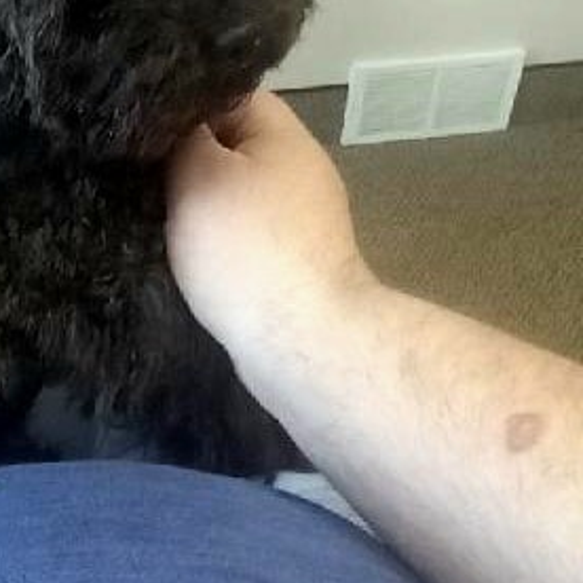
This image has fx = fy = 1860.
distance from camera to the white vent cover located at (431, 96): 3.74 m
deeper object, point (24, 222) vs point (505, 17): point (505, 17)
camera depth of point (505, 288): 3.33 m
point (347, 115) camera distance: 3.74 m
